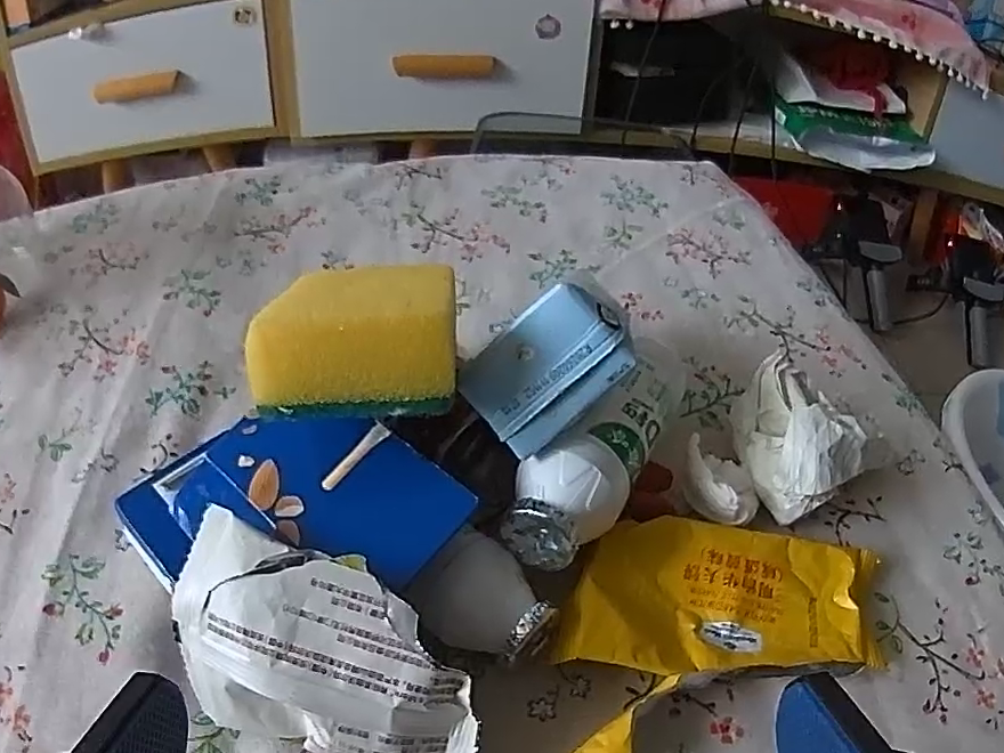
Prompt: Trimming the picture from its left side, which would disappear sooner: the white wrapper located at 291,642 or the yellow wrapper located at 671,596?
Response: the white wrapper

Prompt: Suppose the image is rotated so its left edge becomes the top edge. Would the yellow wrapper located at 671,596 be above or below the white wrapper located at 291,642?
Response: below

